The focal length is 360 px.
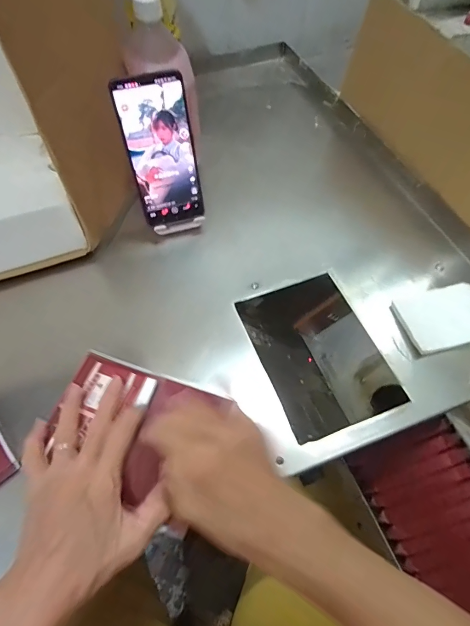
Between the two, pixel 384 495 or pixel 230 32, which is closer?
pixel 384 495

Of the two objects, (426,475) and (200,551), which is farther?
(200,551)

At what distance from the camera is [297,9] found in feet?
2.182

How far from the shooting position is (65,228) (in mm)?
411

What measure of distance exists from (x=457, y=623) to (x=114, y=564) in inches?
9.32

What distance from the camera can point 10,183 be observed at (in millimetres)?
478

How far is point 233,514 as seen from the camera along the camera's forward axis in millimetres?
244

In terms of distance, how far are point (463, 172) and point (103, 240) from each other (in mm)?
472

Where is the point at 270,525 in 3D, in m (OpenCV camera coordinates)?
(0.024, 0.144, 0.242)

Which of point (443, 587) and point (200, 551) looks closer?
point (443, 587)

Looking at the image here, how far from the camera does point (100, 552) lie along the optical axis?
261 millimetres

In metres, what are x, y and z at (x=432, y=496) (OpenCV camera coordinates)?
(0.206, 0.191, 0.372)

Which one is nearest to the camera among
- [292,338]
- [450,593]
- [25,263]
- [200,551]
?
[450,593]

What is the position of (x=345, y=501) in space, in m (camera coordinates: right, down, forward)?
(0.123, 0.210, 0.398)

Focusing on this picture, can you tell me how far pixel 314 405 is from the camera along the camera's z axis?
1.502ft

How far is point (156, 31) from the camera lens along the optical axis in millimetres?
411

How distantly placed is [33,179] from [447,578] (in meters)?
0.671

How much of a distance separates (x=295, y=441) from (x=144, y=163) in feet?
1.121

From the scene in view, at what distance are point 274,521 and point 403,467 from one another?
0.219 m

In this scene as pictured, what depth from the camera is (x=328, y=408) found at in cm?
49.0

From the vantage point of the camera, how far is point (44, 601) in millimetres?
241

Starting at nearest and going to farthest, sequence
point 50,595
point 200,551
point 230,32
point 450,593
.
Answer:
point 50,595
point 450,593
point 230,32
point 200,551

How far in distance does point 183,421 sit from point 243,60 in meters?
0.704
